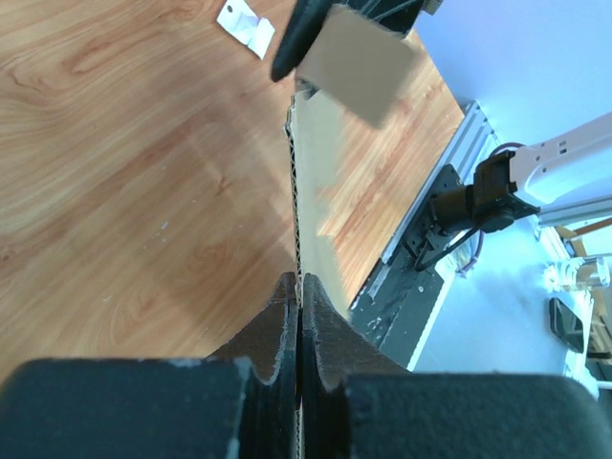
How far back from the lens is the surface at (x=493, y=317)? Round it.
27 inches
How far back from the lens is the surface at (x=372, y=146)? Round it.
23 inches
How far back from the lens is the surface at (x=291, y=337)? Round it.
4 inches
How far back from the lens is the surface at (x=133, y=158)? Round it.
14 inches
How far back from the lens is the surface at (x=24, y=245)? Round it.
12 inches
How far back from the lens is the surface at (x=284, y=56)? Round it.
8 inches
